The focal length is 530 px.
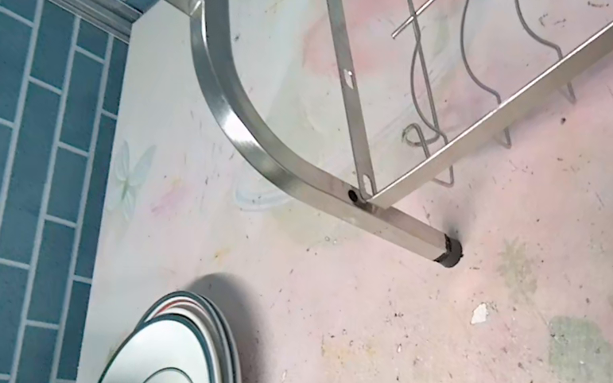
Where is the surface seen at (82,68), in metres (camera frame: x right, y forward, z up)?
(-0.274, 0.832, 0.134)

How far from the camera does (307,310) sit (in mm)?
396

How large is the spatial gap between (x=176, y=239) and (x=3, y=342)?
0.274 metres

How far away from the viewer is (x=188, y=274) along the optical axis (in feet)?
1.807

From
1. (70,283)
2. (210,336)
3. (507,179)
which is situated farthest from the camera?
(70,283)

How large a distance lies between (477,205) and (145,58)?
0.577 meters

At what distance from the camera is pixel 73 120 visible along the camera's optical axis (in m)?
0.807

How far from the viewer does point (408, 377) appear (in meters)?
0.304

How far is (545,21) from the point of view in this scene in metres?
0.307

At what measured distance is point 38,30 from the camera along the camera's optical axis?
814mm

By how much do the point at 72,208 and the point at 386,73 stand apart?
51.8 centimetres

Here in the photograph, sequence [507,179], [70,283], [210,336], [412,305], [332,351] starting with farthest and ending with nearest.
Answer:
[70,283] > [210,336] > [332,351] > [412,305] > [507,179]

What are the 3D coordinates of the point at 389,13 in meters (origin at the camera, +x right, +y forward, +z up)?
(0.066, 0.425, 0.119)

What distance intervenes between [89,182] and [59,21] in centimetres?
19.1

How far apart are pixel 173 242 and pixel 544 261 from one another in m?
0.414

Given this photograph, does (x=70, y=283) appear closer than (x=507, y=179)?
No

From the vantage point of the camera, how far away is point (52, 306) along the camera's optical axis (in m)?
0.735

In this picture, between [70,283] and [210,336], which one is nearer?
[210,336]

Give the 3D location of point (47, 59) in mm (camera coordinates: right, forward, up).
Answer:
(-306, 811, 138)

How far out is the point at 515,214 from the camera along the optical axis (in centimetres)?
28.2

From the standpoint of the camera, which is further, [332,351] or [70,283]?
[70,283]

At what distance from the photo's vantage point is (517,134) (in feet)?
0.976

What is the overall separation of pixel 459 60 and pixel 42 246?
0.589 m
